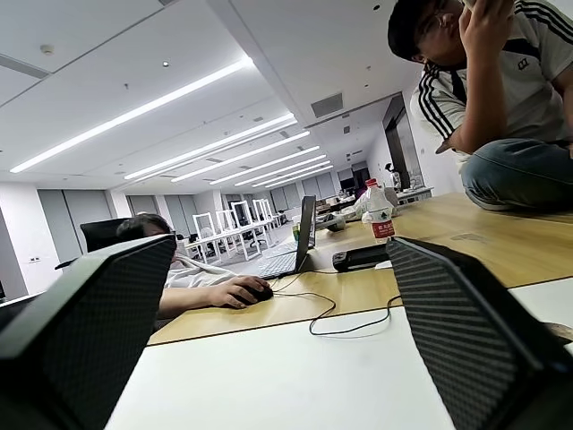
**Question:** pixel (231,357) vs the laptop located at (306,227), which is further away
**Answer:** The laptop located at (306,227)

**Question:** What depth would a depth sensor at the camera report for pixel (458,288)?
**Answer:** Approx. 2.4 inches

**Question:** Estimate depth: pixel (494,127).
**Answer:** Approx. 30.2 inches

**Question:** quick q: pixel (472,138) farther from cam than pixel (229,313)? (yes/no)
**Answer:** Yes

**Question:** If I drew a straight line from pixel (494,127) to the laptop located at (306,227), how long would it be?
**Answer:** Approx. 23.9 inches

